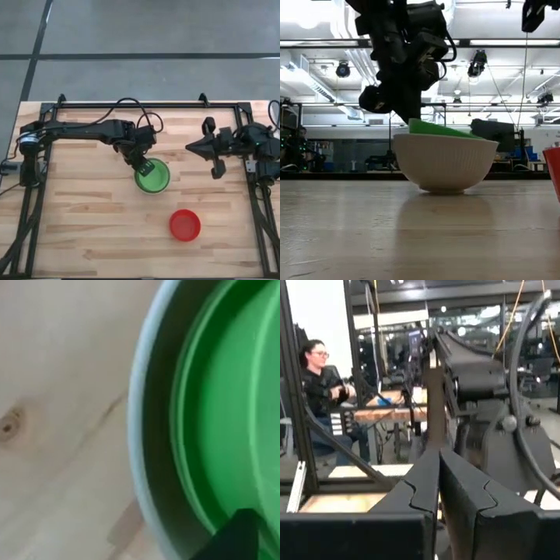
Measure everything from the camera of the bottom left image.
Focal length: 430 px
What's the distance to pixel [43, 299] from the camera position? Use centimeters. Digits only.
18.3
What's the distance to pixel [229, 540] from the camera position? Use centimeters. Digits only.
8.3
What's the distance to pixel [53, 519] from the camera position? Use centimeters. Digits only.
19.7
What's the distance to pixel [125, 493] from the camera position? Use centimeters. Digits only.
19.9
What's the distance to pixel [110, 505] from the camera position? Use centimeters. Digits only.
19.9
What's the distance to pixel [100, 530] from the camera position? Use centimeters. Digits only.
20.0
